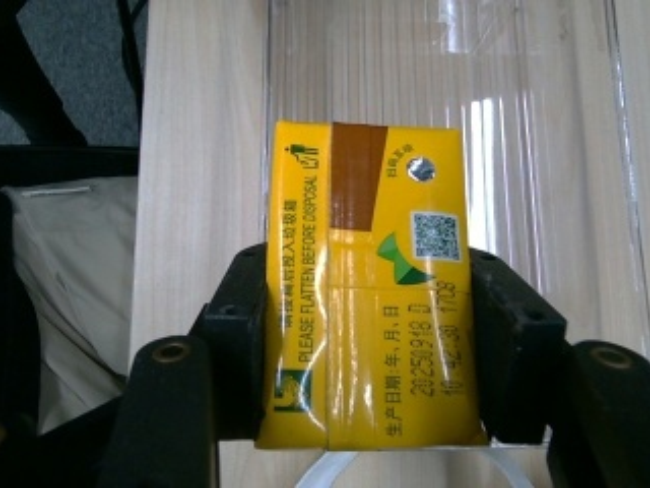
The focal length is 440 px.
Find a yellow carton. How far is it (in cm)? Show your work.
Location: (370, 379)
Opposite edges: (269, 285), (470, 285)
Size in the image = 470 − 269 = 201 px
True size ≈ 3.8 cm
Distance from the camera = focal length × true size / size in the image = 440 × 3.8 / 201 = 8.3 cm
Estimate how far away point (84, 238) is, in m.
0.333
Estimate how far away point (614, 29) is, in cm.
28.6
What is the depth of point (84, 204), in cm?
34.7
